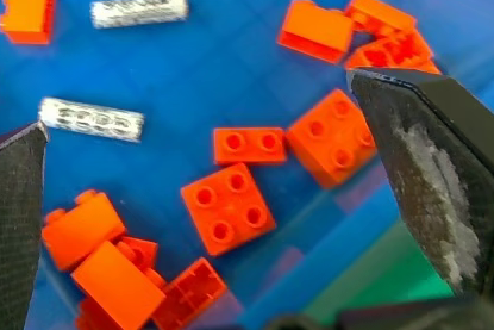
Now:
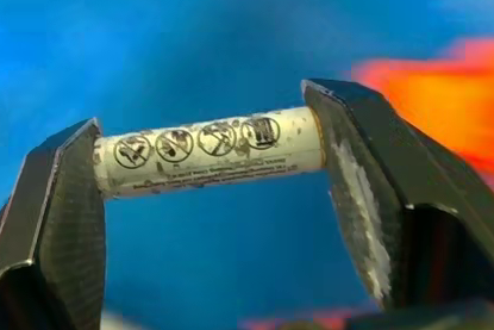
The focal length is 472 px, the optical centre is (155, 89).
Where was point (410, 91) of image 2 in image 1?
[314, 24]
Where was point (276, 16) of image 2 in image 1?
out of view
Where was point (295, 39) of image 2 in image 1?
[257, 0]
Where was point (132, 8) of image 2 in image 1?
out of view
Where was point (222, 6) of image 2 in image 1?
out of view
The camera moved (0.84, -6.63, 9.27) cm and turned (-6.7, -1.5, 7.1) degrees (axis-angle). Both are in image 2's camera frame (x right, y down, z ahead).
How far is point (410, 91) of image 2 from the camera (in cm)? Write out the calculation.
In image 1: (314, 24)
Lens distortion: small
With the camera's turn undone = (314, 24) rotated by (6.7, 1.5, -7.1) degrees = (319, -55)
Disparity in y = -55 - 91 = -146 px
Pixels from centre = -55 - 89 = -144 px
Depth = (focal length · move down - pixels from centre · move ahead) / disparity = (472 · (-6.63) - (-144) · 9.27) / (-146) = (-3129.36 - (-1334.88)) / (-146) = -1794.48 / (-146) = 12.3 cm
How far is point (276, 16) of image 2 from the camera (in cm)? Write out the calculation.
In image 1: out of view, so can't triangulate
Estimated depth ≈ 14.8 cm
